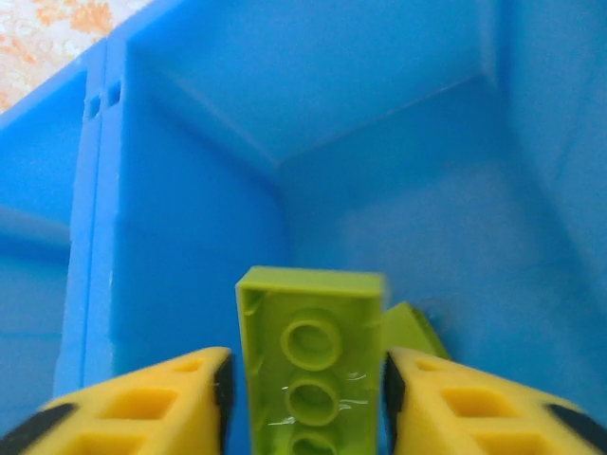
Tell which is farther away: the point at (51, 227) or the lime green lego at (312, 352).
The point at (51, 227) sits farther back.
which of the point at (497, 174) and the blue bin at (379, 142) does the camera see from farther away
The blue bin at (379, 142), it's more distant.
Is the point at (541, 112) at less than 12 inches from the camera? Return a boolean.
True
Distance of the lime green lego at (312, 352) relative to the blue bin at (379, 142) (inches)?
Around 6 inches.
is the camera less than 3 inches away from the point at (498, 254)
Return a boolean.
False
How far back from the point at (524, 416) is the point at (330, 147) along the optical axis (inches)?
Roughly 6 inches farther from the camera.
